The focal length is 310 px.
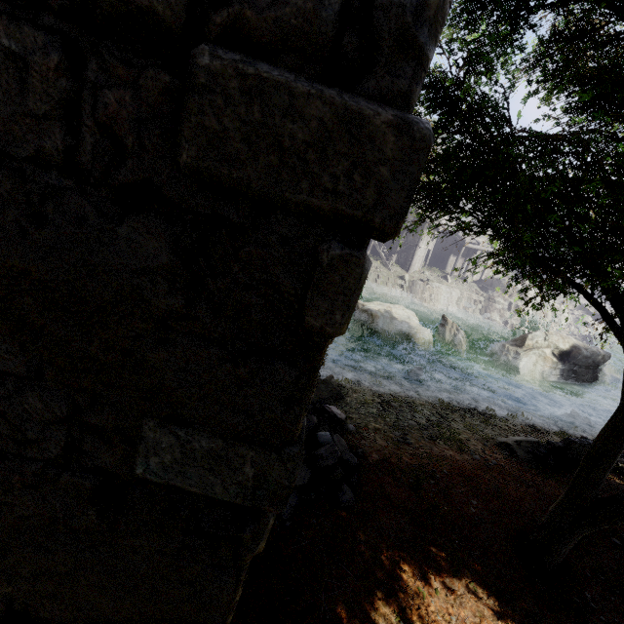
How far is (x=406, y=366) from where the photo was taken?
1791 centimetres

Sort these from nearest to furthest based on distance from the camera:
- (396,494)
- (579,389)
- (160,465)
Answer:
(160,465) < (396,494) < (579,389)

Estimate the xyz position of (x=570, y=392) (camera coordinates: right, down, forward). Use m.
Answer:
(17.64, 5.48, 21.27)

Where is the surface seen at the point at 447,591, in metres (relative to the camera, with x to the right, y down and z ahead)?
(2.11, 4.36, 4.88)

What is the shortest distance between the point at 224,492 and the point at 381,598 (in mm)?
4866

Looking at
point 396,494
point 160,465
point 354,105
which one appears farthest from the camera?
point 396,494

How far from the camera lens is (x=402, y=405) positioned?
1170 cm

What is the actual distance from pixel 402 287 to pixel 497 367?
15.2 meters

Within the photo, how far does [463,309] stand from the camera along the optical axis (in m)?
35.5

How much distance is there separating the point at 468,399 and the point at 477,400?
0.46m

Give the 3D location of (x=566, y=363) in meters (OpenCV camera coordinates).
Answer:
(18.17, 3.65, 22.23)

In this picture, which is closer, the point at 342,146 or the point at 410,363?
the point at 342,146

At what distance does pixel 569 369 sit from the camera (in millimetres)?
22641

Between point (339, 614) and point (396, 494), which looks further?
point (396, 494)

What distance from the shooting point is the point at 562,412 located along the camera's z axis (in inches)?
656

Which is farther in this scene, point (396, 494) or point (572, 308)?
point (572, 308)

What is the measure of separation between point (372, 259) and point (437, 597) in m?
37.8

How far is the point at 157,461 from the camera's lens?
4.40 feet

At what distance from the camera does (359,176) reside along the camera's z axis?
939mm

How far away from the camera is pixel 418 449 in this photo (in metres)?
8.52

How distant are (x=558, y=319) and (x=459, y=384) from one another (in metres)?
33.5

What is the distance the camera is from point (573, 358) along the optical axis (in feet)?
72.5

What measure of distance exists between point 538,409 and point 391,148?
65.8 ft
